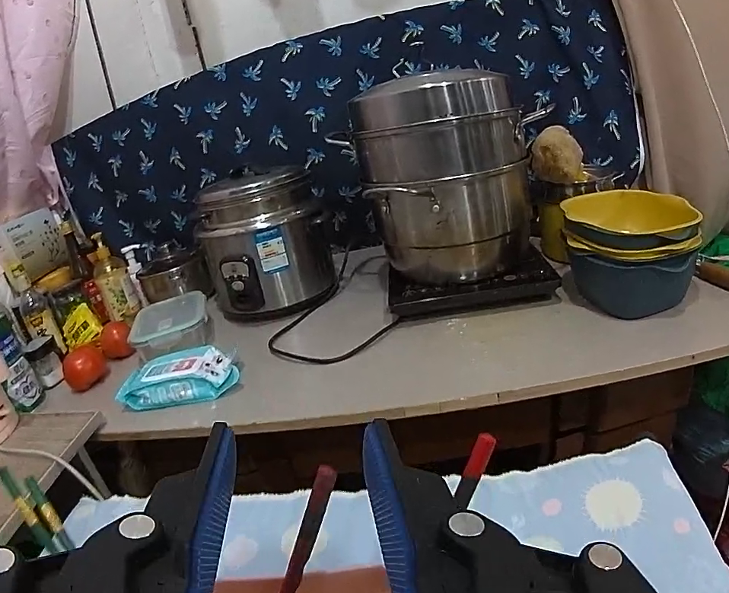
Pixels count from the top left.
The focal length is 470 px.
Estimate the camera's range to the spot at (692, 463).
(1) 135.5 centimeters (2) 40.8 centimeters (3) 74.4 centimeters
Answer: 3
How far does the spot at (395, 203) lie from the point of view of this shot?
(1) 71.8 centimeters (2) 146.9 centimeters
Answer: 1
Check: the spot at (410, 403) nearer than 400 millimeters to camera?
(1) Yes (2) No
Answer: 2
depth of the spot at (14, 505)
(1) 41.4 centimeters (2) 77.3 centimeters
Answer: 1
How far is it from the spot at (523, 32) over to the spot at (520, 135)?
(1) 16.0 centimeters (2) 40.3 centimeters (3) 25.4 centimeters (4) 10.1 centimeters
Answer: 2
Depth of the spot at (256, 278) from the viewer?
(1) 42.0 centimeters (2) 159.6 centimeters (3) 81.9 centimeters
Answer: 3
